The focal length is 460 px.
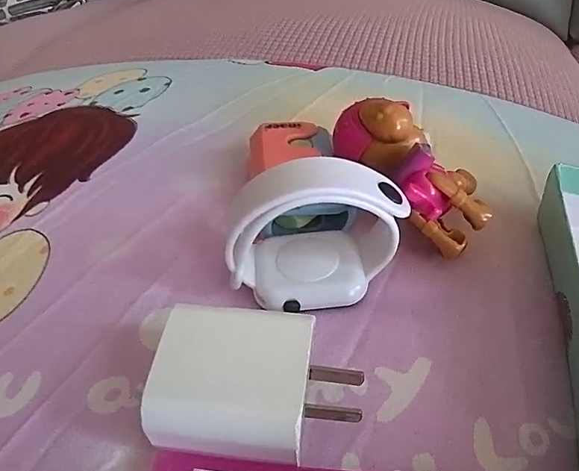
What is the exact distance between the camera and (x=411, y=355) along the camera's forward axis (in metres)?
0.138

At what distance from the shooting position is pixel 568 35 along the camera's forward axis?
2.320ft

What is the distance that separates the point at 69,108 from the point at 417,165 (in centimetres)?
25.8

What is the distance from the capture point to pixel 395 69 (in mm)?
361

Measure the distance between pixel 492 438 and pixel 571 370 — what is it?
0.039m

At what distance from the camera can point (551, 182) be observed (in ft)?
0.547

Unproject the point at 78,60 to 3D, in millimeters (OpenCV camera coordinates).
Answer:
(-232, -215, 460)

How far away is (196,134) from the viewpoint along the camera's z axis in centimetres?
24.9

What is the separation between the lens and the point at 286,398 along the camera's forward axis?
0.348 ft

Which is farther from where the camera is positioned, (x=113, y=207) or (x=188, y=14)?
(x=188, y=14)

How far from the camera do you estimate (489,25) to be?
501mm

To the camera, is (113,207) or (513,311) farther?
(113,207)

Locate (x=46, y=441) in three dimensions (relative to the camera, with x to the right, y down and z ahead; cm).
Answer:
(-7.8, 6.0, 11.9)

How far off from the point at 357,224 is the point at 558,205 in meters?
0.078

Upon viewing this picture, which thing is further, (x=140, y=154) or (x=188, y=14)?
(x=188, y=14)

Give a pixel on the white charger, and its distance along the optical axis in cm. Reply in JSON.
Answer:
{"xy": [226, 394], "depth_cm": 10.7}

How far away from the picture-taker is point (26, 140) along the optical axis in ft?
0.891

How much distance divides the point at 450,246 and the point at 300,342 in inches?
2.82
